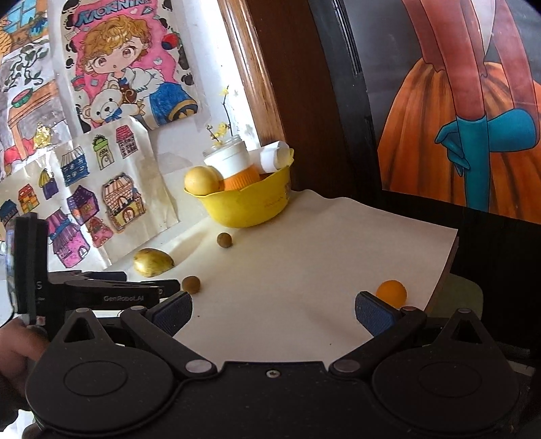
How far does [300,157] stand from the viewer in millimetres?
547

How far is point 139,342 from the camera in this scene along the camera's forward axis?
0.07 m

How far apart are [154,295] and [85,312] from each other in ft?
0.48

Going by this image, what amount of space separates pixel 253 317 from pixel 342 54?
0.61 meters

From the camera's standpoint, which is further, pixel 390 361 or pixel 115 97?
pixel 115 97

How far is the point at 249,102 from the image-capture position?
1.653ft

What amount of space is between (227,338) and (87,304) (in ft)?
0.55

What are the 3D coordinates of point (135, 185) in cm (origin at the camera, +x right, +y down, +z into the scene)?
(-27.6, -9.6, 44.7)

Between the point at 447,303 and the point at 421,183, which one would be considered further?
the point at 421,183

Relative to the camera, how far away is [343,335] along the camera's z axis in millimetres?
238

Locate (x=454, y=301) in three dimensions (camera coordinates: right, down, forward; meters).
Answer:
(0.430, 0.162, 0.472)

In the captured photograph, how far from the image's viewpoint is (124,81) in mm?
372

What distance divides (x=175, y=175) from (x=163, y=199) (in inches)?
2.30

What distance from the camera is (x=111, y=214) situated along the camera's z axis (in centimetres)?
42.1

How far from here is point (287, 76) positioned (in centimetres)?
46.8

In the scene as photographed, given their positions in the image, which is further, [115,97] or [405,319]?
[115,97]

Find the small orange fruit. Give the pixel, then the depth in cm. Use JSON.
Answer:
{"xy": [391, 292], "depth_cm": 23.9}

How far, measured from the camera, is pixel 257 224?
18.27 inches
